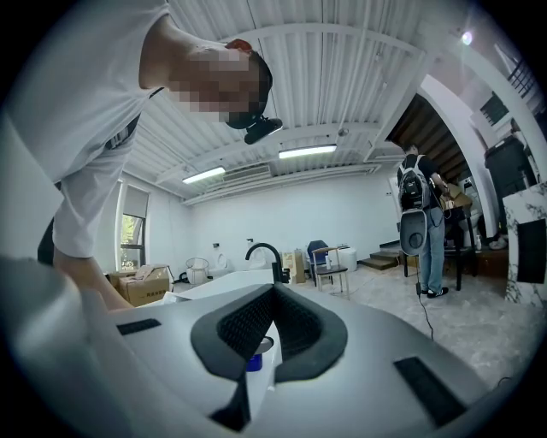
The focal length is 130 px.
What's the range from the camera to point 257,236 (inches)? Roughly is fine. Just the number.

139

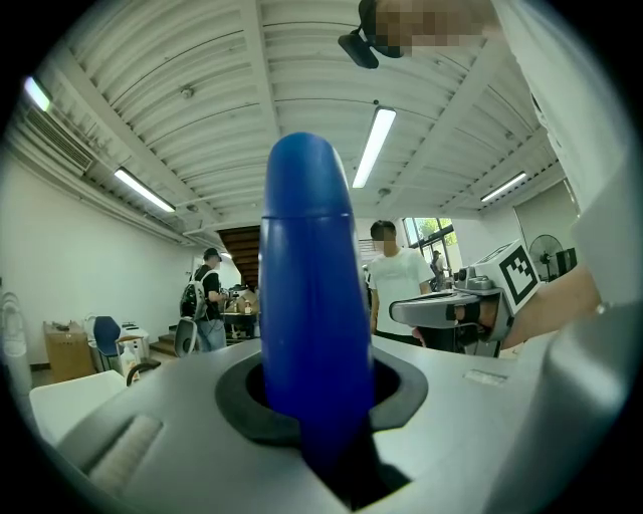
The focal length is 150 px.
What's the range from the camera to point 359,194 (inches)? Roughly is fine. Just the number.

112

